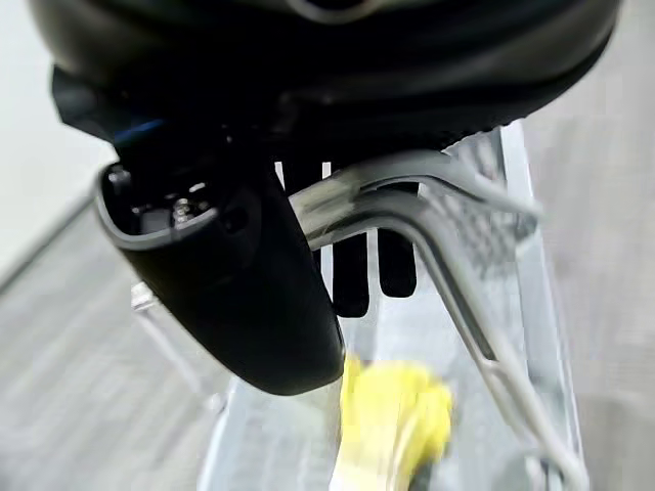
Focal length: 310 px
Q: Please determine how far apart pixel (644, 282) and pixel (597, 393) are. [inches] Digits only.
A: 9.4
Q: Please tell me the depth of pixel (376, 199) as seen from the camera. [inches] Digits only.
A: 3.7
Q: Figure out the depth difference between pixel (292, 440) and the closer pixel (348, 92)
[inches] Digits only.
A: 10.3
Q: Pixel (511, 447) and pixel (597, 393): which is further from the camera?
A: pixel (597, 393)
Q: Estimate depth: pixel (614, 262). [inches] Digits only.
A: 23.9
